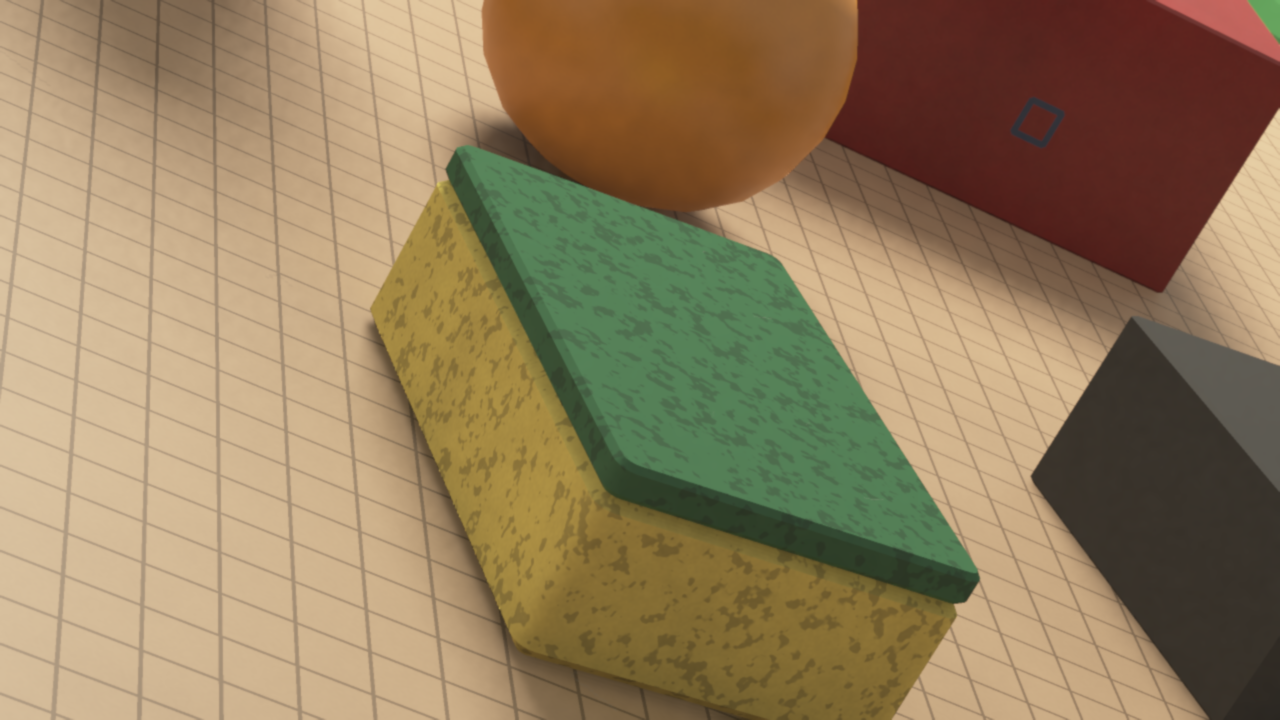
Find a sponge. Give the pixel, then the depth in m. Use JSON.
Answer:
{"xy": [663, 453], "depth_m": 0.510}

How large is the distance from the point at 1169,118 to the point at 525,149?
0.188m

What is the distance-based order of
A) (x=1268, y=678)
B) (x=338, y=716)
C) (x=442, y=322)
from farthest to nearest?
(x=1268, y=678)
(x=442, y=322)
(x=338, y=716)

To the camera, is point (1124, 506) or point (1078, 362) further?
point (1078, 362)

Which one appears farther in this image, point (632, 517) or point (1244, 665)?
point (1244, 665)

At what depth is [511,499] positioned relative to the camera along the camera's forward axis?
0.526 m

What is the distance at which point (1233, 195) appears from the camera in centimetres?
96.4

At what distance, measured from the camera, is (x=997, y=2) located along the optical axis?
0.806m

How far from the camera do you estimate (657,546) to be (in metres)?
0.509

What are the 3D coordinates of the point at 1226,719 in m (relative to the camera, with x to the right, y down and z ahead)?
(0.104, 0.064, 0.622)

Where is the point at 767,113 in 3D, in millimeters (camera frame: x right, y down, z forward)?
(25, -48, 676)

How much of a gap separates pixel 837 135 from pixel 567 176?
127 mm

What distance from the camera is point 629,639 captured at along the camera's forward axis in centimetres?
51.6

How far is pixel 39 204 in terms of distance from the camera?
1.860ft

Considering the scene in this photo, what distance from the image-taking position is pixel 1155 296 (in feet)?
2.758

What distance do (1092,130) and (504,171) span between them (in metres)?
0.275

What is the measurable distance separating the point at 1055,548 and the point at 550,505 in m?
0.173

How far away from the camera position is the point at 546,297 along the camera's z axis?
540mm
